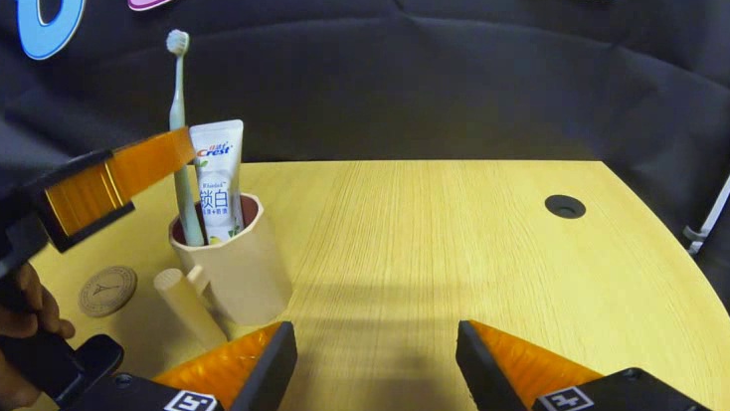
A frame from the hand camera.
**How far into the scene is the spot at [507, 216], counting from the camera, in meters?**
0.335 m.

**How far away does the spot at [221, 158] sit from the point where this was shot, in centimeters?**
Its depth is about 22.2 cm.

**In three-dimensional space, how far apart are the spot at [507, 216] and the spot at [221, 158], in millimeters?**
Estimated: 296 mm.

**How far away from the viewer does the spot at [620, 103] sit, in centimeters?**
I'd say 33.9 cm.

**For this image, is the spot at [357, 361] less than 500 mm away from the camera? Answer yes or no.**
Yes.

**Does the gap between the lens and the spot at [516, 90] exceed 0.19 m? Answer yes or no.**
Yes.

